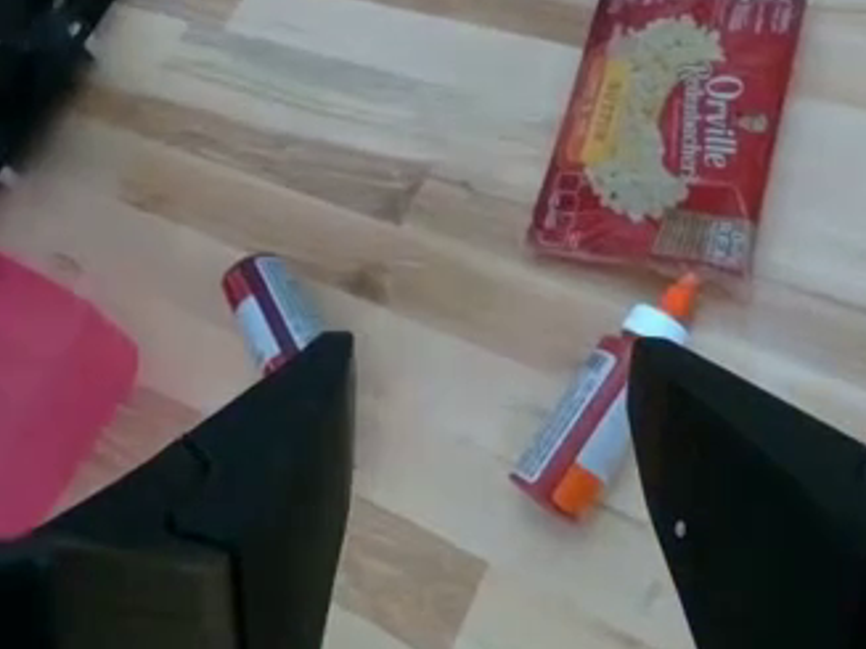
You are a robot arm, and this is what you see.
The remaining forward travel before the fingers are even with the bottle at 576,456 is 200 mm.
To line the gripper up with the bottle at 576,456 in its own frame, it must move 157 mm down.
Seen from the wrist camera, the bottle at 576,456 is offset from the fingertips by 55 mm right.
